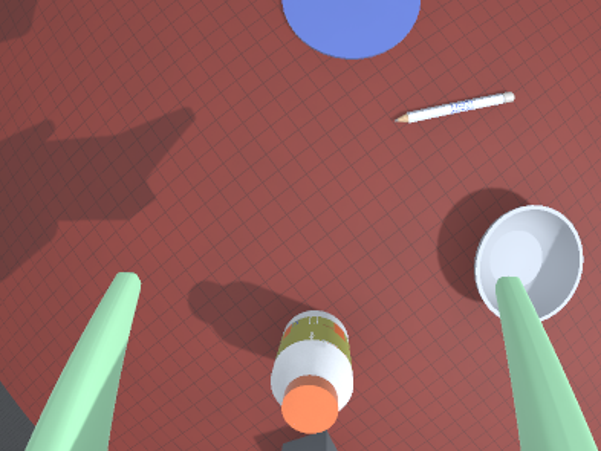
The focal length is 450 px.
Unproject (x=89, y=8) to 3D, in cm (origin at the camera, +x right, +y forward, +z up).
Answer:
(-18.2, 31.4, 17.6)

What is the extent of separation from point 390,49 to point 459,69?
0.054 m

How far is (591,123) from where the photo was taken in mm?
295

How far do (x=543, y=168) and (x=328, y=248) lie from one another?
176 millimetres

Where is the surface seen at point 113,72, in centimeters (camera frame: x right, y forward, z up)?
(-15.0, 31.8, 11.7)

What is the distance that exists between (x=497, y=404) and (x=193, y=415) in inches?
9.90

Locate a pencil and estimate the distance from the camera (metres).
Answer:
(456, 107), 0.296 metres

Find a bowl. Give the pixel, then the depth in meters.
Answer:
(531, 257), 0.305 meters

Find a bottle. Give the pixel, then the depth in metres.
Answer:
[312, 372], 0.235 metres

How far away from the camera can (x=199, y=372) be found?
335 millimetres

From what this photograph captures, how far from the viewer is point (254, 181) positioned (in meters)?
0.318

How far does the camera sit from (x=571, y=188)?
0.302 meters

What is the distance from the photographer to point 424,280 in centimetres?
31.7

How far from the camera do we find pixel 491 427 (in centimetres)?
32.5

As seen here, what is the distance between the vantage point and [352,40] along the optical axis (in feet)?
0.983

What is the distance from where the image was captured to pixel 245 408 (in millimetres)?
336
